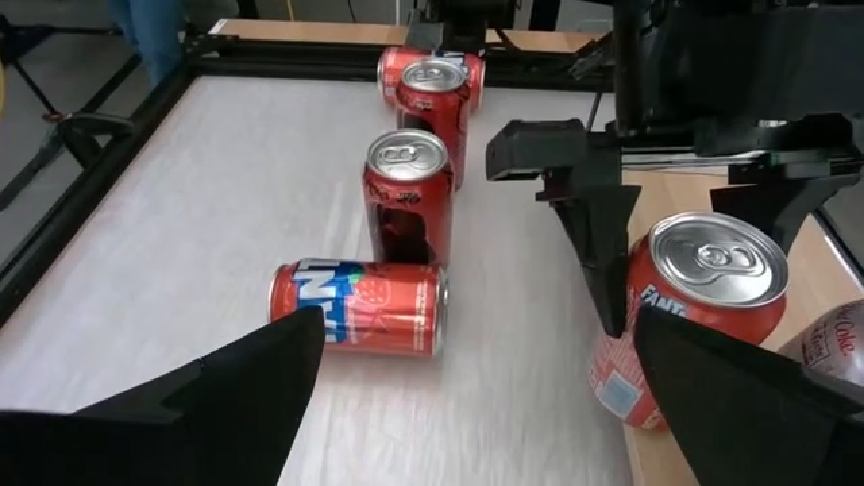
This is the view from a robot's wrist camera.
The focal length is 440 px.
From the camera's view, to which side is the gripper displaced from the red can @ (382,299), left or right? Right
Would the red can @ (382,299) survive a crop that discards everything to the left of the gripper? No
